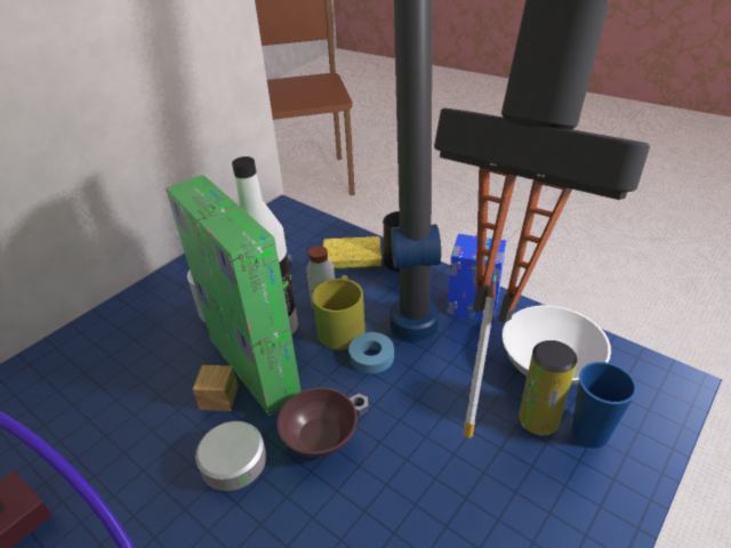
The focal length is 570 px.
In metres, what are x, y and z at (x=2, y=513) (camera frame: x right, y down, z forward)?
(-0.423, 0.279, 0.663)

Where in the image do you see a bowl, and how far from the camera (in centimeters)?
[316,421], 78.2 centimeters

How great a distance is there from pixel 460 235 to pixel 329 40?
2051 millimetres

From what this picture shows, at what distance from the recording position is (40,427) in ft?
2.62

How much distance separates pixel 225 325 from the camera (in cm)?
78.5

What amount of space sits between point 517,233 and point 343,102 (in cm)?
95.0

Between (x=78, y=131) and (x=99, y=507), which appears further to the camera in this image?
(x=78, y=131)

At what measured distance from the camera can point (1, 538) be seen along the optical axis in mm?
647

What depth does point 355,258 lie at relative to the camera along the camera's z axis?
3.384ft

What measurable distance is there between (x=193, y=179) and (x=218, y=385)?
0.926 ft

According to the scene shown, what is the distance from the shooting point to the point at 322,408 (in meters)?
0.79

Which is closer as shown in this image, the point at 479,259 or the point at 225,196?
the point at 479,259

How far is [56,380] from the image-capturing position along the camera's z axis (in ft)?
2.84

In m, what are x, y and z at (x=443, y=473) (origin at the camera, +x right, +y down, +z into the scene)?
(0.099, 0.252, 0.718)

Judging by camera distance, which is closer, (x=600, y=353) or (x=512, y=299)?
(x=512, y=299)

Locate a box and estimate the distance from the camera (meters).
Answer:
[238,289], 0.653 meters

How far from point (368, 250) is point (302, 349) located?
0.813 feet

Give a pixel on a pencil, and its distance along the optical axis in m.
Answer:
(480, 360), 0.432 m

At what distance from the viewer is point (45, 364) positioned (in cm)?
89.2

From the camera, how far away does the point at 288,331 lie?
734mm
